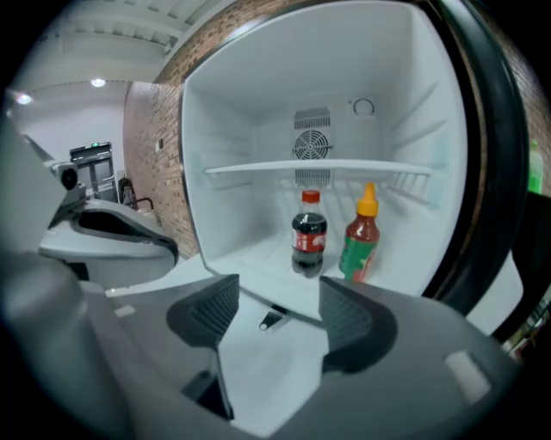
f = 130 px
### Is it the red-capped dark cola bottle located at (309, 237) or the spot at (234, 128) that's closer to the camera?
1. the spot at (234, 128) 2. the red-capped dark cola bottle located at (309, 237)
2

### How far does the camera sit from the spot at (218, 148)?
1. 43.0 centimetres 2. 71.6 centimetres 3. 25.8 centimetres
3

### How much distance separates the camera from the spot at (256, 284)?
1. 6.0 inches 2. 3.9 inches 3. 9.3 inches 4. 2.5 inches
3

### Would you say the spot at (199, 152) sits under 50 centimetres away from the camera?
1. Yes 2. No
1

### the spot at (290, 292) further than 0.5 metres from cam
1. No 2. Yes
1

